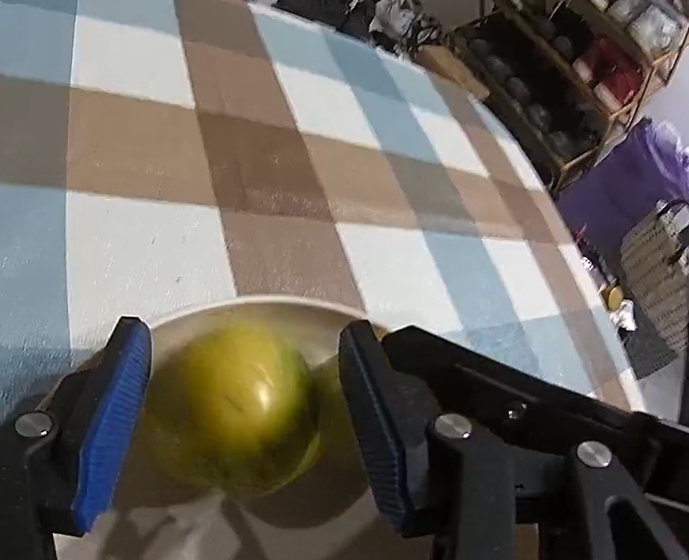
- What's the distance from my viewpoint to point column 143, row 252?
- 0.172 m
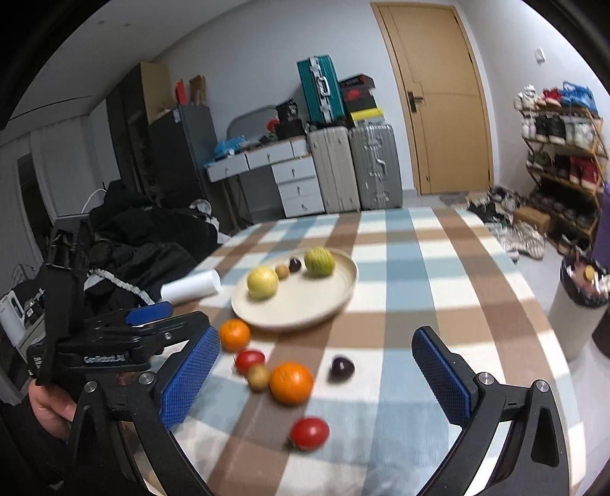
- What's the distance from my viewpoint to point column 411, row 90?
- 1.608 m
